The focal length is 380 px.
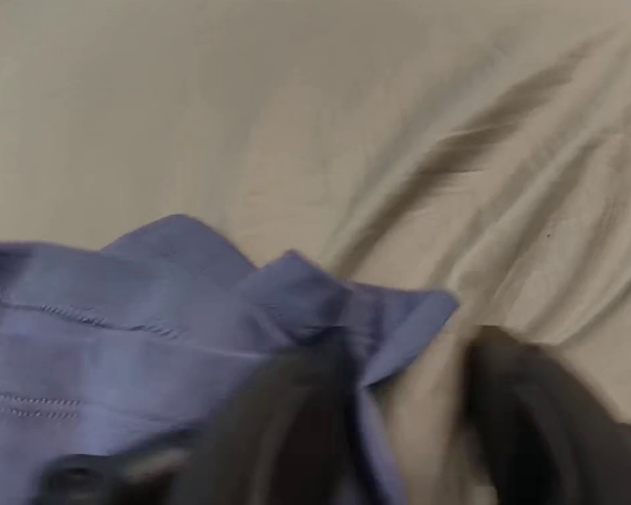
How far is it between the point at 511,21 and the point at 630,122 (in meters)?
0.08

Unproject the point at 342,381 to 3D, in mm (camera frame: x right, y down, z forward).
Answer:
(6, 32, 93)

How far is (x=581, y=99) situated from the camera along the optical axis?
12.3cm

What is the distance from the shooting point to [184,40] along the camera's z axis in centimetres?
17.5

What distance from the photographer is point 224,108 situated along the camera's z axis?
0.490 ft

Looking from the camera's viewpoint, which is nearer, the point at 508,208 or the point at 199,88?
the point at 508,208

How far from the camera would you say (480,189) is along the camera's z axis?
0.382 ft

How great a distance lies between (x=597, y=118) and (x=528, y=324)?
0.09 metres

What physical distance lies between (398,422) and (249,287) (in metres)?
0.06

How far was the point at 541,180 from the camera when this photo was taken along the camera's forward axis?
0.11 meters

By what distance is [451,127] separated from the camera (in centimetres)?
12.8

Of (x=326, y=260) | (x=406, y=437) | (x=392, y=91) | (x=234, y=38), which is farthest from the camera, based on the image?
(x=234, y=38)

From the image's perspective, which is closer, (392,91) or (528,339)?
(528,339)

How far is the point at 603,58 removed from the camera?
0.13 m

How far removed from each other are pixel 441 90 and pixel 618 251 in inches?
3.61

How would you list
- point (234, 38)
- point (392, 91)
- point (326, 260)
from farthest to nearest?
point (234, 38), point (392, 91), point (326, 260)

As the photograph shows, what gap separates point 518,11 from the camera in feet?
0.49

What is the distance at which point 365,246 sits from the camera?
116 millimetres

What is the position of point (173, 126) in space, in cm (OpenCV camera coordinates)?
(-6.1, -4.9, 15.0)

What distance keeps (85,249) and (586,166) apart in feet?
0.62

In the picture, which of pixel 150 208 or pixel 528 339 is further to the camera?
pixel 150 208

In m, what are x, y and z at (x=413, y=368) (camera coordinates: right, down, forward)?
(0.025, 0.032, 0.098)

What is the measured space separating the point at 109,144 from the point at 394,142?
124 millimetres
